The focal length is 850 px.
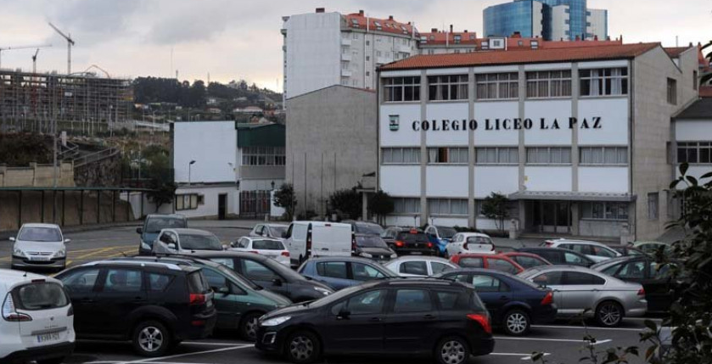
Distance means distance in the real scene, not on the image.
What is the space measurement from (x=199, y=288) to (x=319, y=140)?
52.6m

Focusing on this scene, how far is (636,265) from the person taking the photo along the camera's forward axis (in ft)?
73.4

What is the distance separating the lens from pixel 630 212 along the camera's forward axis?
53.9 m

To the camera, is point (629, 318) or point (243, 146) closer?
point (629, 318)

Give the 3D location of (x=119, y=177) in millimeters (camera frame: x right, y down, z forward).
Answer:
(-21412, -384, 77135)

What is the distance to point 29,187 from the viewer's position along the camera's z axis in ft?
168

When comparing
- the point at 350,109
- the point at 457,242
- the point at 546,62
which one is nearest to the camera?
the point at 457,242

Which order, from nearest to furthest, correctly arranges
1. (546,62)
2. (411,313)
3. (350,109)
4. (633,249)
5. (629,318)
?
(411,313), (629,318), (633,249), (546,62), (350,109)

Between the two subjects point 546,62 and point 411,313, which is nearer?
point 411,313

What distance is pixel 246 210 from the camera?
75.5 meters

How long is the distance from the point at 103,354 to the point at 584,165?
44.4 metres

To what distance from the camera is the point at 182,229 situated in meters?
29.5

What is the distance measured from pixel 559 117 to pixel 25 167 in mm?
35651

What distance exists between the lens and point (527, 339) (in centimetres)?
1809

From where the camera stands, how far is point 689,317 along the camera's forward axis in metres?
4.62

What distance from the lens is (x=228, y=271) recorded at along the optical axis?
17.7 metres

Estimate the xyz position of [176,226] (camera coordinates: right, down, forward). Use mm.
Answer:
(-7310, 1836, 34825)

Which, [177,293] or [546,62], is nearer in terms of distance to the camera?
[177,293]

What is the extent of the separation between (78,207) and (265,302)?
46.2 m

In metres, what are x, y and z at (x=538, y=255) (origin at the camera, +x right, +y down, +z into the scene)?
(6.02, 2.44, 28.17)

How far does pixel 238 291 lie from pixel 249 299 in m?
0.33

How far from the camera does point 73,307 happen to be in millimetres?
14768

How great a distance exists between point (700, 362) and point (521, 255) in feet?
71.9
